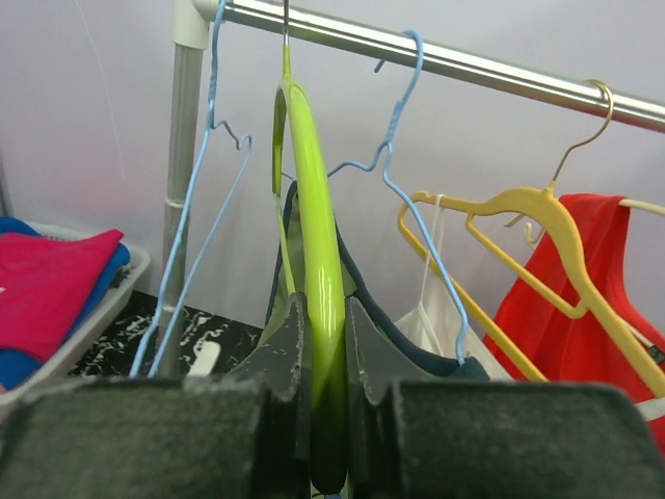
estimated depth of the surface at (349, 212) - 0.643 m
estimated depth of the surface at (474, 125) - 0.549 m
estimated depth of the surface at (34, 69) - 0.601 m
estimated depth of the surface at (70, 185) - 0.694 m
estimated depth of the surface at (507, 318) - 0.496 m
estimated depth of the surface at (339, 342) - 0.109 m
